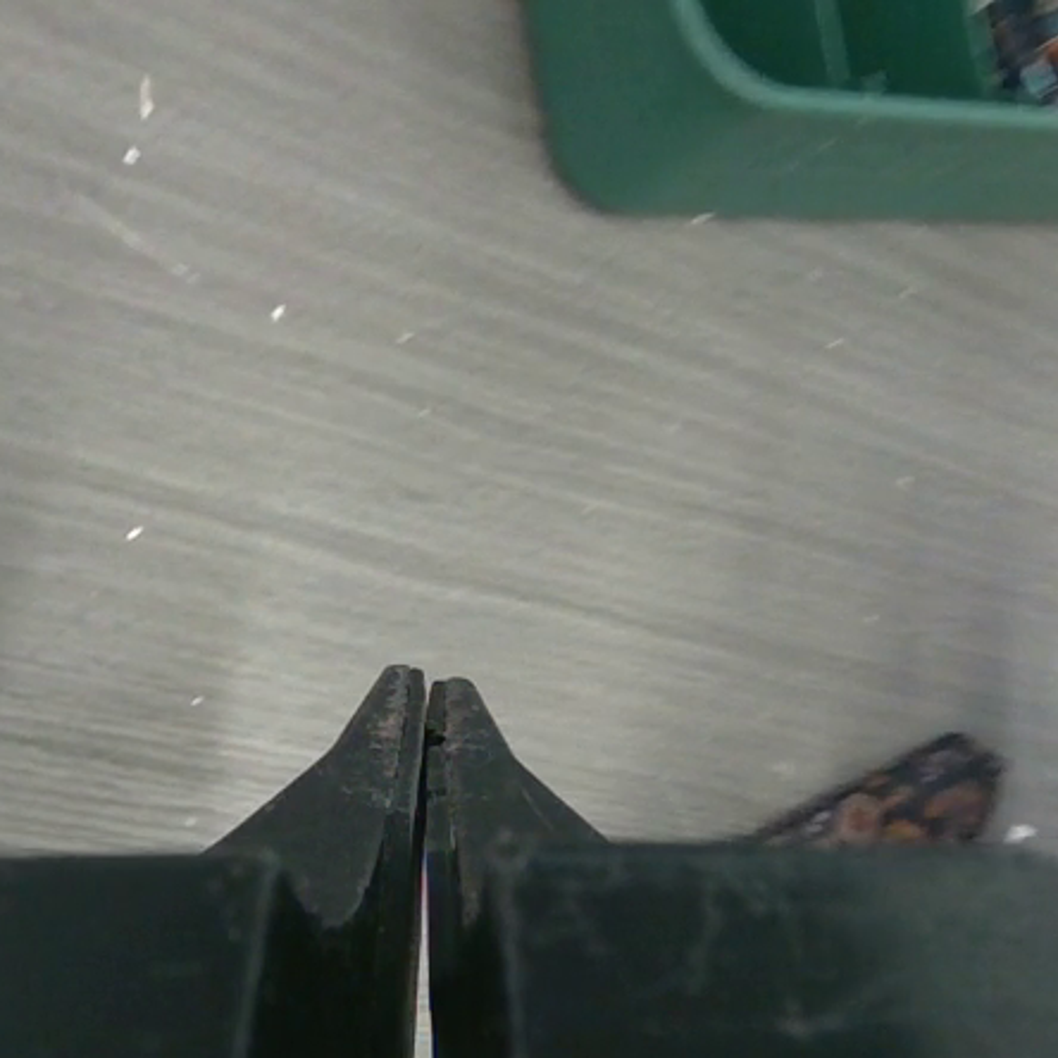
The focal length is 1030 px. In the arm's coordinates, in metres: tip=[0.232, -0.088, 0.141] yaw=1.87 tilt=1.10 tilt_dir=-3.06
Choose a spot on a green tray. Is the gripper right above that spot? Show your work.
Green tray: at (799, 108)
Going straight down, the gripper lands at: (237, 729)
Offset right in the image ≈ 0.115 m
Offset up in the image ≈ 0.151 m
Image right, in the arm's axes = (cos(yaw), sin(yaw)) = (cos(1.87), sin(1.87)) = (-0.295, 0.956)
Image up, in the arm's axes = (-sin(yaw), cos(yaw)) = (-0.956, -0.295)
Move = offset right * image right + offset up * image up = 0.115 * (-0.295, 0.956) + 0.151 * (-0.956, -0.295) = (-0.178, 0.065) m
Goal = tip + move = (0.232, -0.088) + (-0.178, 0.065) = (0.054, -0.023) m
Length of the move = sqrt((-0.178)^2 + 0.065^2) = 0.189 m
Lined up (within 0.02 m)? 0.189 >= 0.02, so no
